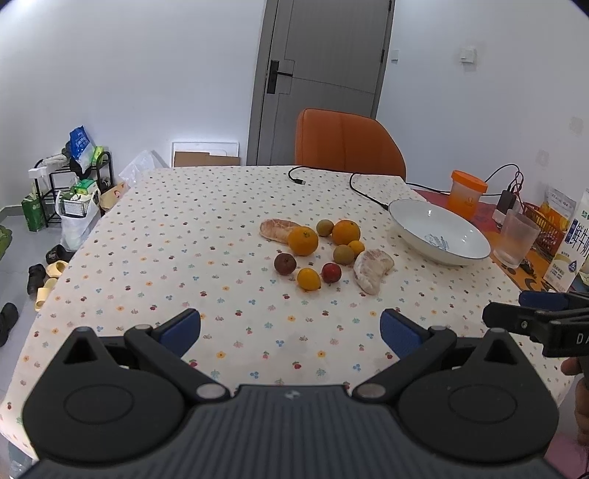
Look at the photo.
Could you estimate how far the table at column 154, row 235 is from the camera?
359 millimetres.
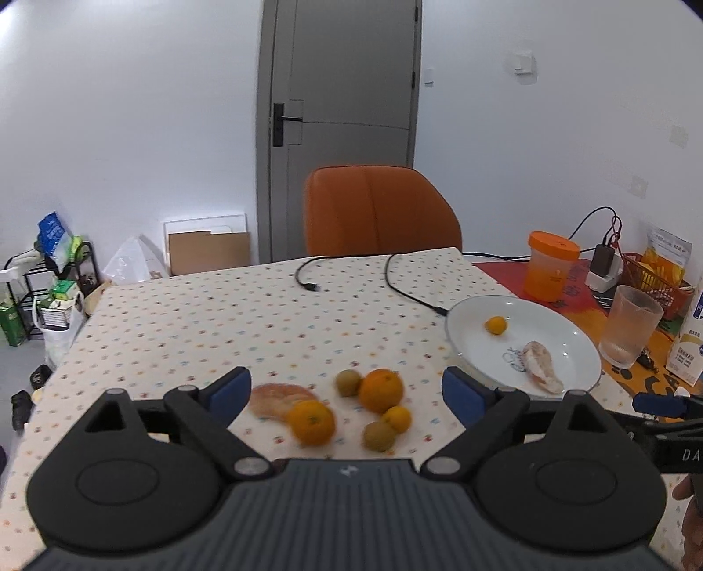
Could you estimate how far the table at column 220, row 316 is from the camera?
425 millimetres.
